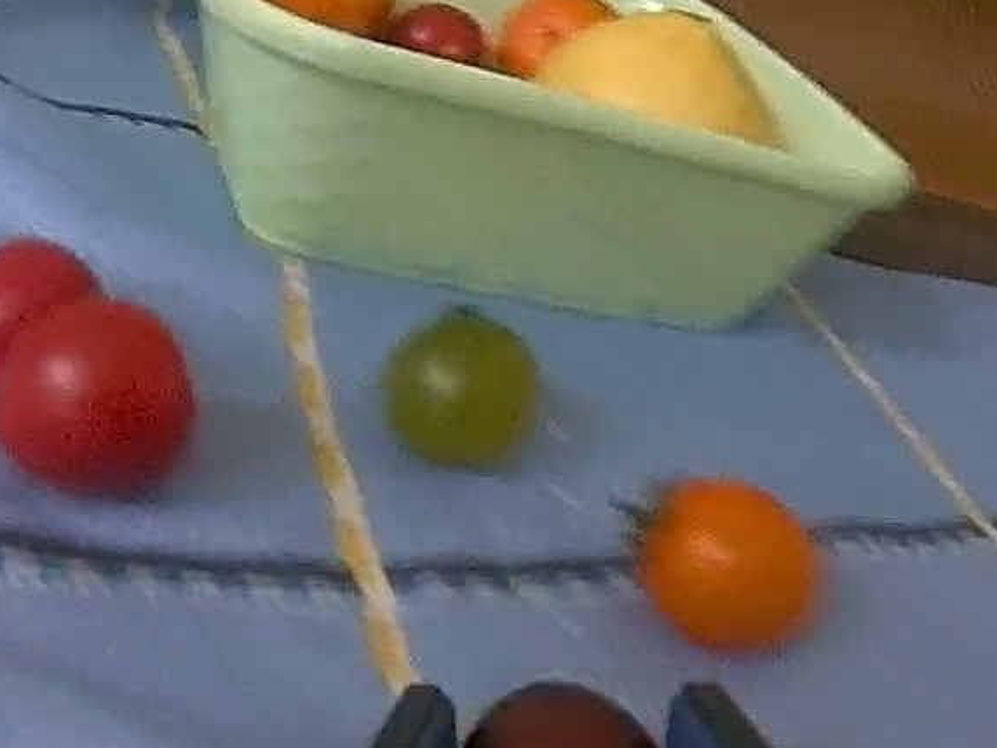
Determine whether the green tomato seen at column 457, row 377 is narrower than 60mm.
yes

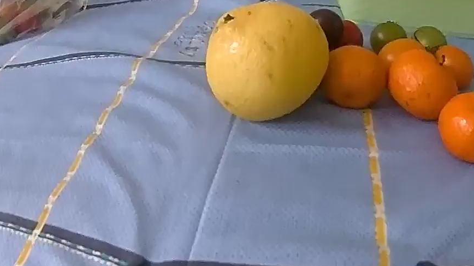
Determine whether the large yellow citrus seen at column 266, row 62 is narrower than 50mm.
no

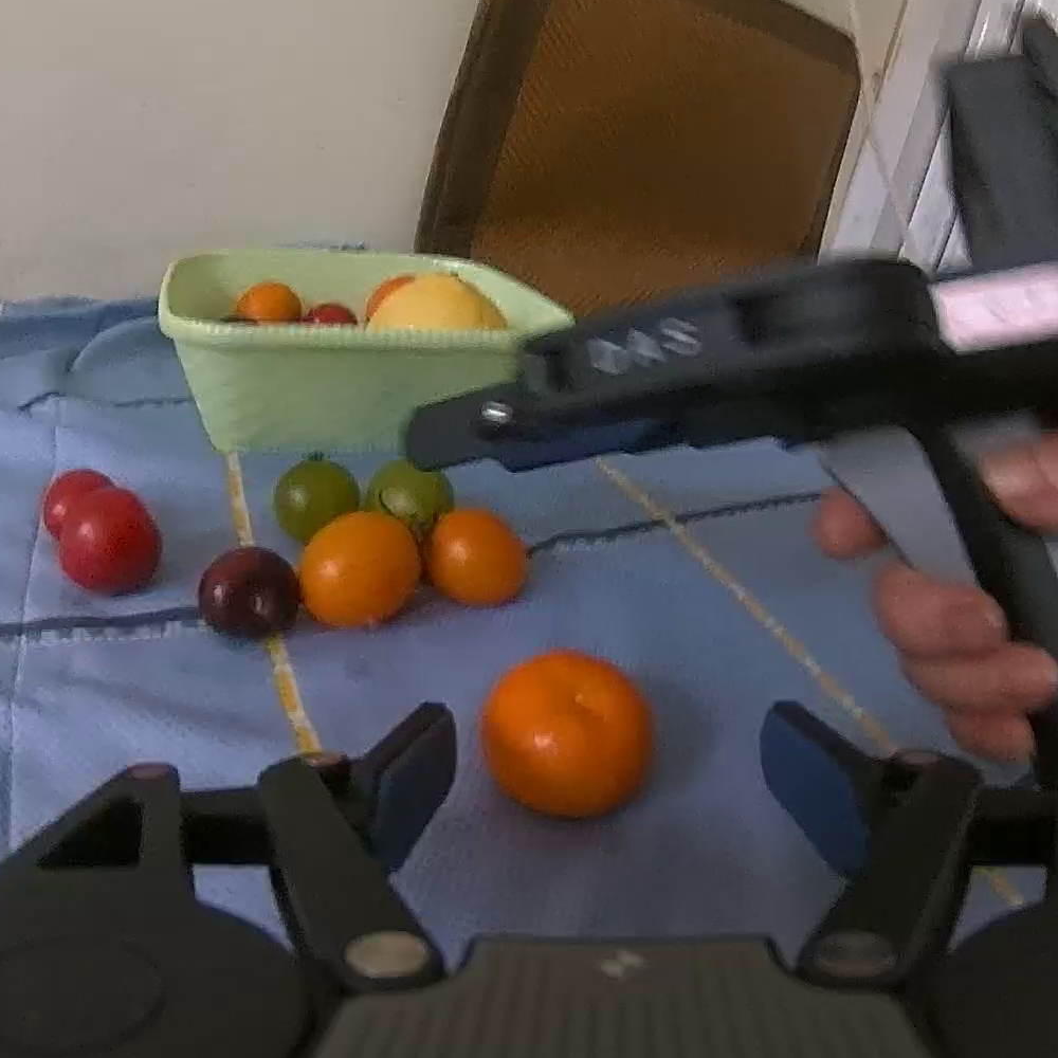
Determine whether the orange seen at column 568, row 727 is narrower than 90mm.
yes

